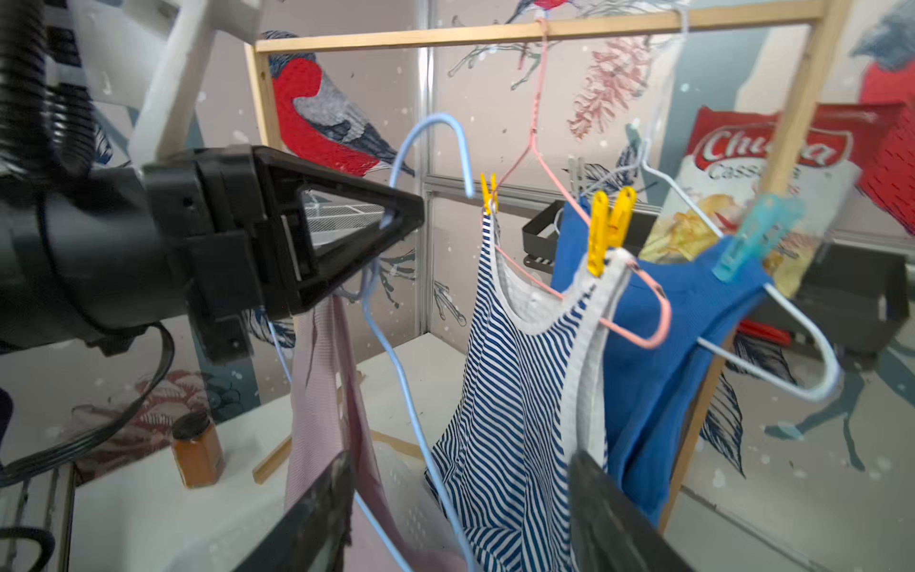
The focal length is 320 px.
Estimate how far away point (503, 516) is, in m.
0.39
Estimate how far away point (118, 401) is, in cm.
55.4
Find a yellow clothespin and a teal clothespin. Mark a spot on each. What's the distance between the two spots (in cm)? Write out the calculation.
Yellow clothespin: at (598, 233), depth ~ 21.0 cm
Teal clothespin: at (777, 213), depth ~ 19.0 cm
Gap across the image ~ 9.7 cm
Depth gap = 21.0 - 19.0 = 2.0 cm
Straight-line distance = sqrt(gap across the image**2 + depth gap**2) = sqrt(9.7**2 + 2.0**2) = 9.9 cm
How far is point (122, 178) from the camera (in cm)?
11.6
